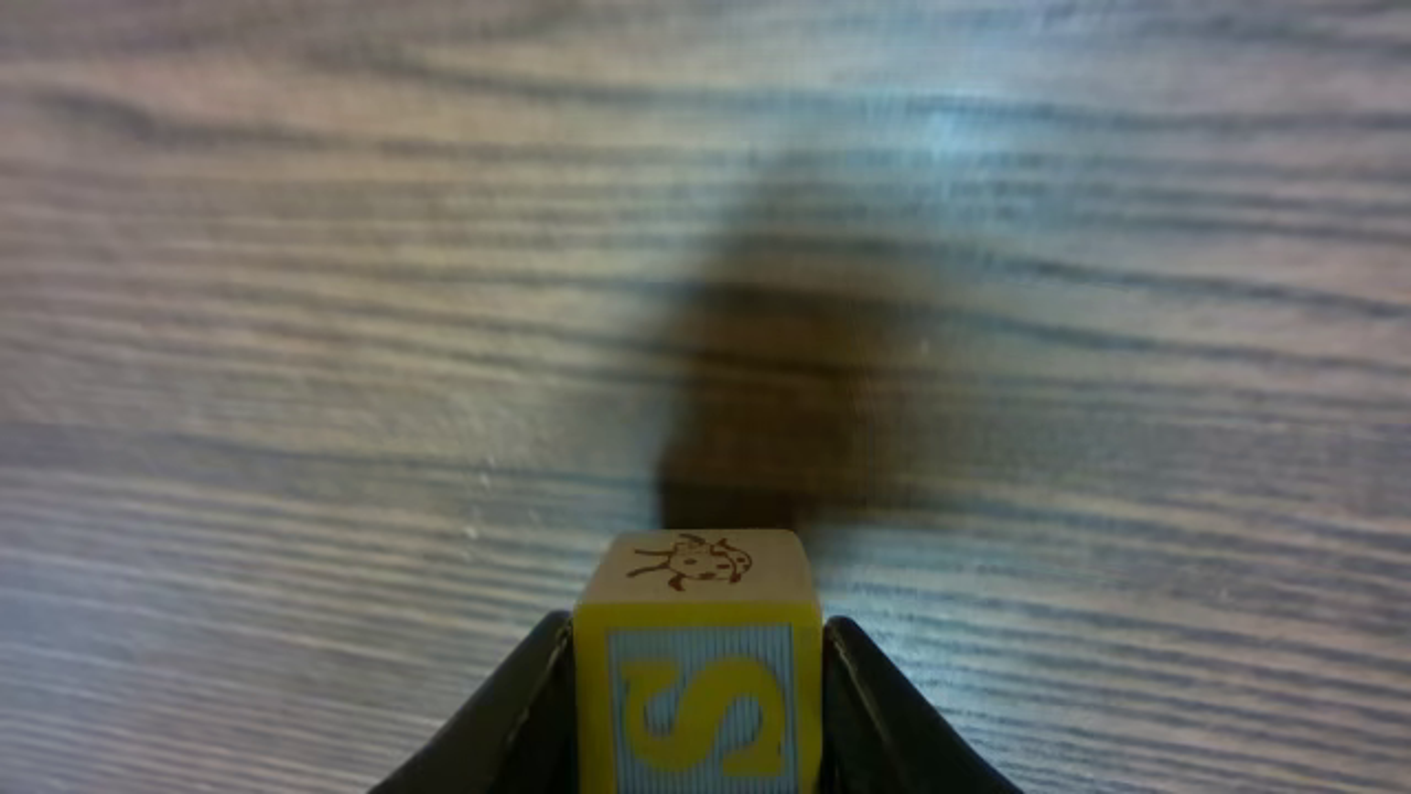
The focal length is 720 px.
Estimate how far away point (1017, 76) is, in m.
0.11
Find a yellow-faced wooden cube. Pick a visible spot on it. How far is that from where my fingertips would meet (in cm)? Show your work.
Where the fingertips would meet: pixel (697, 656), depth ≈ 9.5 cm
Yellow-faced wooden cube: pixel (697, 618), depth ≈ 8.4 cm
Forward = object depth - fingertip depth = 8.4 - 9.5 = -1.1 cm
Right of the fingertips ≈ 0.0 cm
Down from the fingertips ≈ -0.8 cm
Distance = √(forward² + right² + down²) = √((-1.1)² + 0.0² + (-0.8)²) = 1.4 cm
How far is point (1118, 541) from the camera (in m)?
0.11
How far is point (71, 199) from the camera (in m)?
0.14
